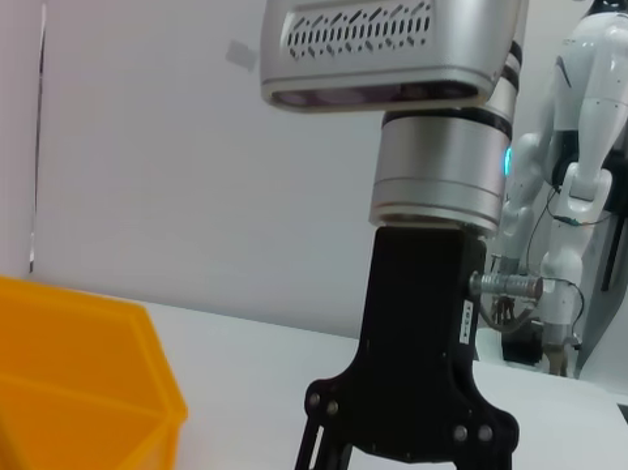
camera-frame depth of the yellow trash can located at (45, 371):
48 centimetres
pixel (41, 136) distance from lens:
81 centimetres
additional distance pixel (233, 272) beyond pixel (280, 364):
11 centimetres
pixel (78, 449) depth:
48 centimetres
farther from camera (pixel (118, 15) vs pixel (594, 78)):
pixel (594, 78)
